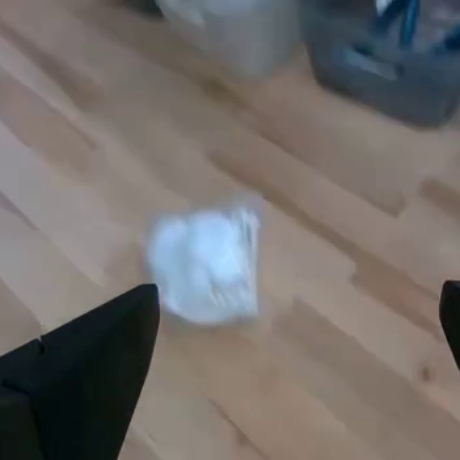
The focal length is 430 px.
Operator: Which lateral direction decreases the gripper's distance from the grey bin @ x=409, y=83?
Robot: right
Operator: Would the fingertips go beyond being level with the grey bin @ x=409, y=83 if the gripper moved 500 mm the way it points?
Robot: yes
